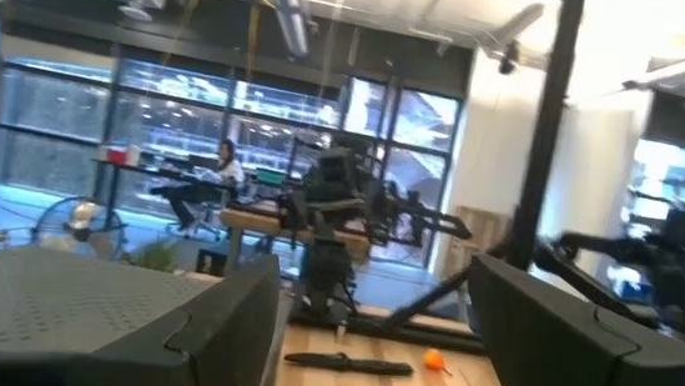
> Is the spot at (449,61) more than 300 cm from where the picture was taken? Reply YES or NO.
YES
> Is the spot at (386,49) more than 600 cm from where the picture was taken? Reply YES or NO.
NO
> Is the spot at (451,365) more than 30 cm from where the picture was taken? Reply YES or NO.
YES
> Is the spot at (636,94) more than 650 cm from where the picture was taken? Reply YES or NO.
NO
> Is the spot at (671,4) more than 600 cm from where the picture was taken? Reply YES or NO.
NO
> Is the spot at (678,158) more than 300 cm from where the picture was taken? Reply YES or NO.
YES
